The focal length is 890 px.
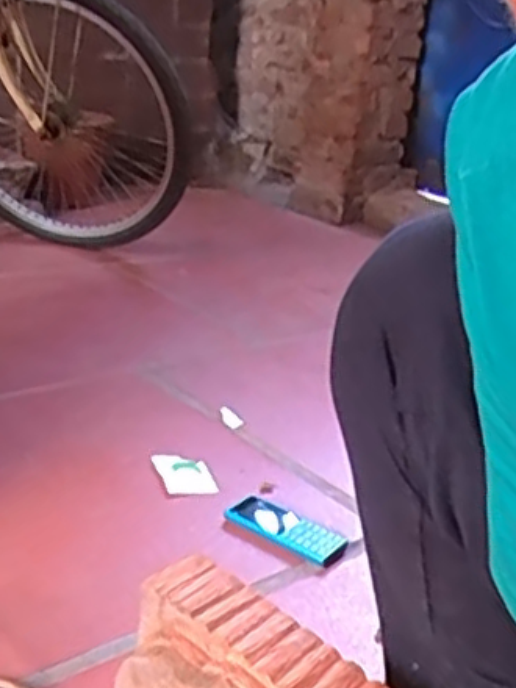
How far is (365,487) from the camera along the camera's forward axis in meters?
0.436

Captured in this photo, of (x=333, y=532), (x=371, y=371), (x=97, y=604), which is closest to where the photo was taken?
(x=371, y=371)

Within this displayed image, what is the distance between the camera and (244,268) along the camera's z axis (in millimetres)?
1926

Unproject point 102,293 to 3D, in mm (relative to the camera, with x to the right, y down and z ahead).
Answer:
(-297, -98, 1688)

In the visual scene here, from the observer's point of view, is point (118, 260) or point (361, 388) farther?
point (118, 260)

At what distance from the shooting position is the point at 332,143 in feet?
8.084

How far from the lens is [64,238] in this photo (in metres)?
2.025

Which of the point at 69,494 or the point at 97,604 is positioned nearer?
the point at 97,604

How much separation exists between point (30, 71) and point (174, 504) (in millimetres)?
1106

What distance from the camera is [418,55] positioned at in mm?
2403

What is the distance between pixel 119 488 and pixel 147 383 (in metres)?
0.326

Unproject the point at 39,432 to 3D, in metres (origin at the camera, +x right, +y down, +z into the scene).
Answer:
(-0.275, 0.111, 1.114)

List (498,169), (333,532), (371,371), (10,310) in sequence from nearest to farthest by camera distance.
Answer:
(498,169) < (371,371) < (333,532) < (10,310)

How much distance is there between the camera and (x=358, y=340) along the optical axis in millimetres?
410

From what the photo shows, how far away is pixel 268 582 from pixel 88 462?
0.947 ft

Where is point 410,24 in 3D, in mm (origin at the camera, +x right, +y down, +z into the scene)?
(396, -835, 2331)

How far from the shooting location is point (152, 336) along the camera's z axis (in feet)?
4.926

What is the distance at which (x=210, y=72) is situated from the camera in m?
2.790

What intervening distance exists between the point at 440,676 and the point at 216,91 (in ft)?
8.443

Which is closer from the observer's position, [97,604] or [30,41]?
[97,604]

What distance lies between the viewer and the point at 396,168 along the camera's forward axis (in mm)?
2555

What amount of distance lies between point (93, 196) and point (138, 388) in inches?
39.96

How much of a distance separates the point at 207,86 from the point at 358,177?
2.053 ft
